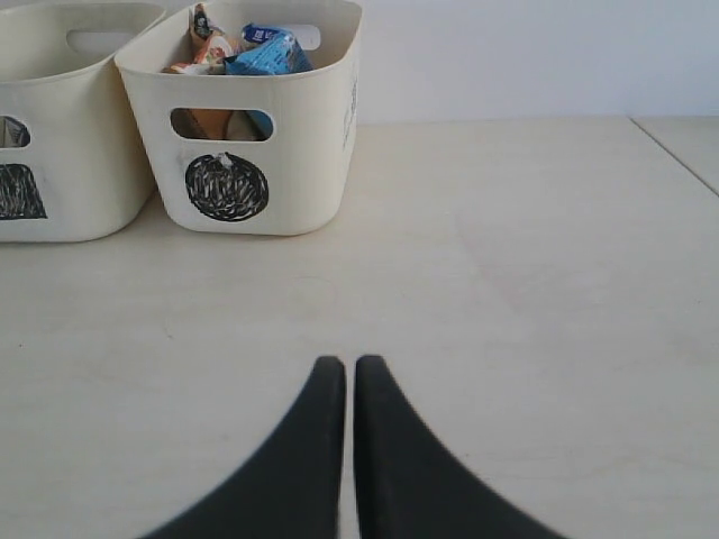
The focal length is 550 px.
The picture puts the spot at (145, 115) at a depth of 42 centimetres.
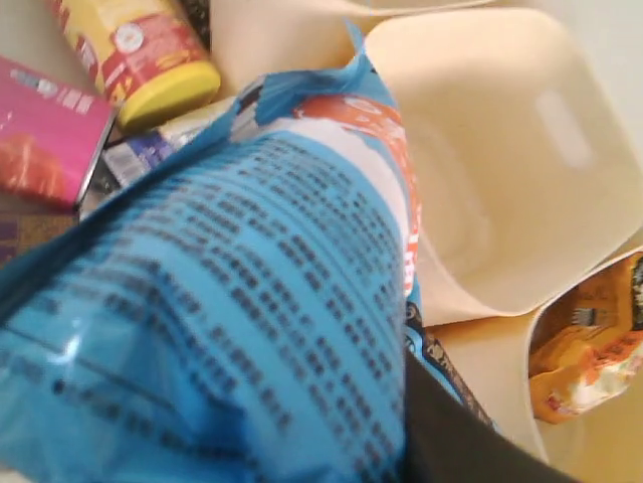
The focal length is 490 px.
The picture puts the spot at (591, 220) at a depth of 37 centimetres.
